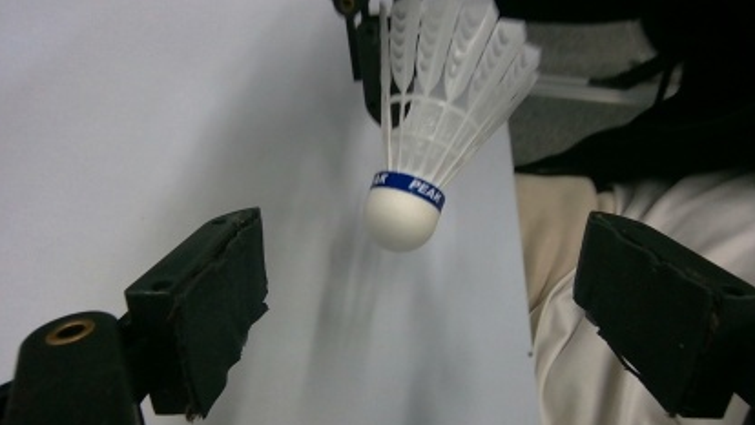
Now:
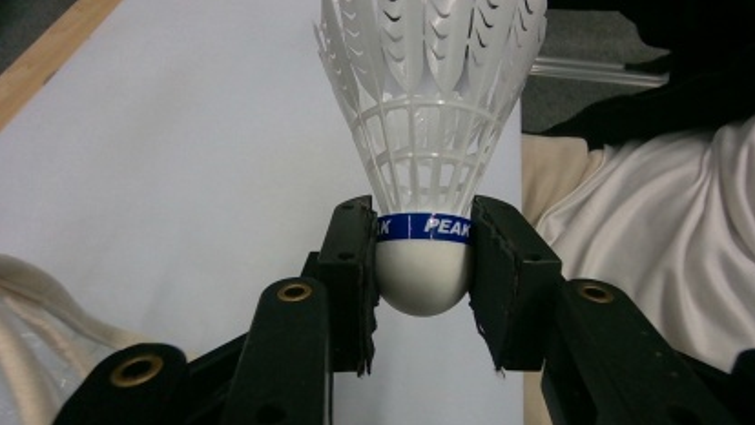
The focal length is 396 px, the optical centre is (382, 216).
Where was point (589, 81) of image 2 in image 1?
[557, 96]
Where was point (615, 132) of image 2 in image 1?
[627, 169]
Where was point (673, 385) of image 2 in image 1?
on the gripper
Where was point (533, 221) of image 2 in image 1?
[534, 304]
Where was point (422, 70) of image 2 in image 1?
moved
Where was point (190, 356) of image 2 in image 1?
out of view
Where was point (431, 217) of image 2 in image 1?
moved
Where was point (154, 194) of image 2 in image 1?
out of view
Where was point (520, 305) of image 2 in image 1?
on the gripper
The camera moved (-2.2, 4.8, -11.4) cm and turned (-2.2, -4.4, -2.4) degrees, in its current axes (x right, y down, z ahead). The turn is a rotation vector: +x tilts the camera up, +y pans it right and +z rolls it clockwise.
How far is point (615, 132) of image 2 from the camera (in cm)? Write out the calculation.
Same point in image 1: (627, 169)
Lens distortion: small
With the camera's turn undone = (627, 169) rotated by (2.2, 4.4, 2.4) degrees = (675, 162)
Disparity in x = 675 - 615 = 60 px
Pixels from centre = 675 - 382 = 293 px
Depth = (focal length · move right - pixels from centre · move ahead) / disparity = (396 · (-2.2) - 293 · (-11.4)) / 60 = (-871.2 - (-3340.2)) / 60 = 2469 / 60 = 41.1 cm
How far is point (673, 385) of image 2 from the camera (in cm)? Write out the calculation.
Same point in image 1: it moves with the camera, so can't triangulate
Estimated depth ≈ 5.1 cm
